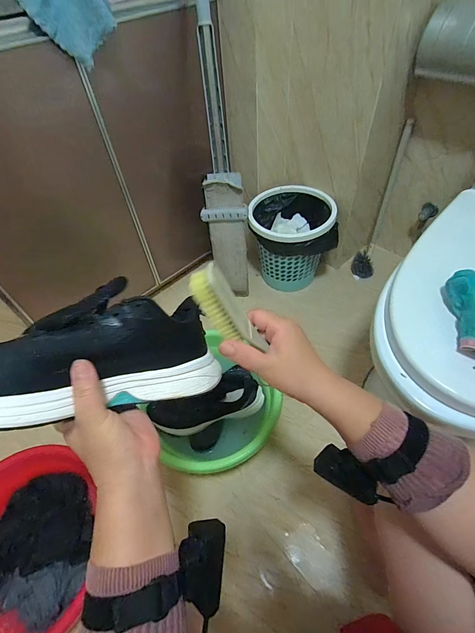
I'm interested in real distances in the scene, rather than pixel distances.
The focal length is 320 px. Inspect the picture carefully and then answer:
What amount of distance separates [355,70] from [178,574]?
983 mm

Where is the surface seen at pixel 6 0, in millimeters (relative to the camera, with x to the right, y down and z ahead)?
(-375, -514, 521)

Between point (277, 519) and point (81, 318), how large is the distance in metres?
0.666

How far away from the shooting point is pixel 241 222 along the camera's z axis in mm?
961

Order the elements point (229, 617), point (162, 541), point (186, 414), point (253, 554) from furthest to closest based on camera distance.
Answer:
point (186, 414)
point (253, 554)
point (229, 617)
point (162, 541)

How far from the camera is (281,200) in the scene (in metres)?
1.038

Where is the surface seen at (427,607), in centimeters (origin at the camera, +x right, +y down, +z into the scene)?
(20.2, 31.0, 33.6)

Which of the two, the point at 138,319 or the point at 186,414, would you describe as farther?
the point at 186,414

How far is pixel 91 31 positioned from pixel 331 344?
934 mm

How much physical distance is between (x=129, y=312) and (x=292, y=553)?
2.207ft

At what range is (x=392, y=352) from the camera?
1.684ft

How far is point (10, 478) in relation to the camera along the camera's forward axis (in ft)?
2.484

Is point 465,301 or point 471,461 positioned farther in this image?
point 465,301

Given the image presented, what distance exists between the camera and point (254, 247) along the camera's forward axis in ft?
3.667

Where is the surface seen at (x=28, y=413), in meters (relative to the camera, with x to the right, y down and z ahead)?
(-0.170, 0.079, 0.259)

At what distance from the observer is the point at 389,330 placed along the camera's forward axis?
0.534 metres

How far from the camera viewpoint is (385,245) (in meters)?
1.170

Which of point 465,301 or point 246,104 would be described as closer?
point 465,301

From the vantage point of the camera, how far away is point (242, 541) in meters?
0.697

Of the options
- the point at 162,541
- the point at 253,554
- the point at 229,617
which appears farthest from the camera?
the point at 253,554

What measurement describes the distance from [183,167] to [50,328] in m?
0.870

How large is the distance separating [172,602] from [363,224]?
41.97 inches

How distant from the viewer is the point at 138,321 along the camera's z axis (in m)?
0.316
